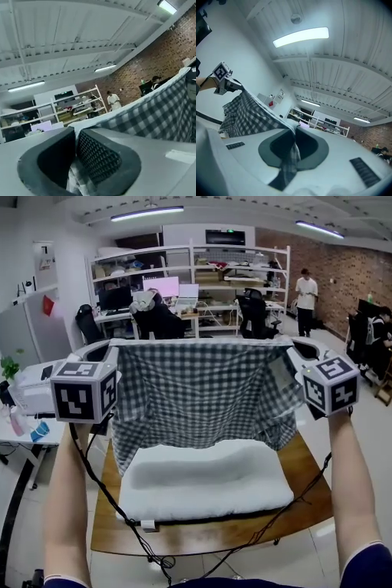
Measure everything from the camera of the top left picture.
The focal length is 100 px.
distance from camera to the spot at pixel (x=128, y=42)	360 cm.
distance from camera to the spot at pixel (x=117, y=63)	496 cm.
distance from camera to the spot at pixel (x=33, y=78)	314 cm.
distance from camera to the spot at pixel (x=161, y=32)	298 cm.
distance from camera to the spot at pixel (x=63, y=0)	91 cm.
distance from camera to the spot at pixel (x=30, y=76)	290 cm.
